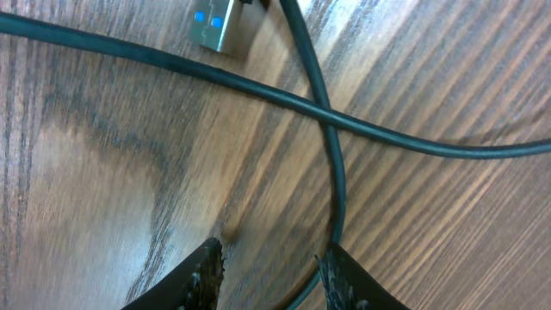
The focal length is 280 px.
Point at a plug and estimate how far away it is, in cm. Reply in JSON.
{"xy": [217, 13], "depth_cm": 7.2}
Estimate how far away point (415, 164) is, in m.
0.105
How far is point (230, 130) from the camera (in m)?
0.091
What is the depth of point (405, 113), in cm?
9.6
